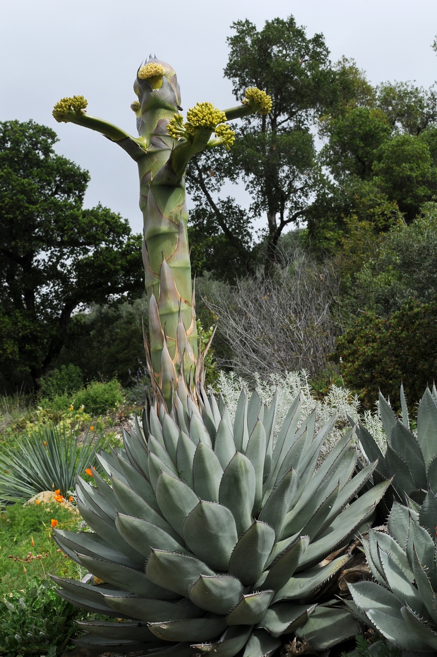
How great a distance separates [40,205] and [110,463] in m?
16.0

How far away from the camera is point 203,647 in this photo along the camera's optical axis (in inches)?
62.6

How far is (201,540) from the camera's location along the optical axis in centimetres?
171

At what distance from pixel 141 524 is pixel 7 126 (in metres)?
18.5

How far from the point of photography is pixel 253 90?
2283 millimetres

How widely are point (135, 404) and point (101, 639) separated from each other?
34.2ft

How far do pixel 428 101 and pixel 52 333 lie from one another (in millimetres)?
20881

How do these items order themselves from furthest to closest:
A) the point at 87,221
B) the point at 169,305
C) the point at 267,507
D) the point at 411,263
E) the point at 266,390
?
the point at 87,221
the point at 411,263
the point at 266,390
the point at 169,305
the point at 267,507

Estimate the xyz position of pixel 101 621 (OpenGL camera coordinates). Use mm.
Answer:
(-467, -1170, -1938)

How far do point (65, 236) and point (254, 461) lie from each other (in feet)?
54.5

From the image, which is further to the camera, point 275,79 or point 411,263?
point 275,79

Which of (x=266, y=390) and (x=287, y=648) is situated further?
(x=266, y=390)

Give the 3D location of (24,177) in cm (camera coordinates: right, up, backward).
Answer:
(-685, 534, -1720)

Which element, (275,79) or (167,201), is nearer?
(167,201)

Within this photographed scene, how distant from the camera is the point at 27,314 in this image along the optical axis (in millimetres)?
17047

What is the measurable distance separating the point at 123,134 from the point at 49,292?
1685 cm

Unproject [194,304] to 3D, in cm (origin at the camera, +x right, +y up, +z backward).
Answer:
(-12, 12, -238)

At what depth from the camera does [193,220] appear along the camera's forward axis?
60.4 ft

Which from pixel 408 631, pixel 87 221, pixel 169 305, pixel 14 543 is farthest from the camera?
pixel 87 221

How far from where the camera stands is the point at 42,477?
19.1ft

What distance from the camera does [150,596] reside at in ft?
6.04

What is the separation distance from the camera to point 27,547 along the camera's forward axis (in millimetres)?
4113

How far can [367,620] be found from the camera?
1559mm
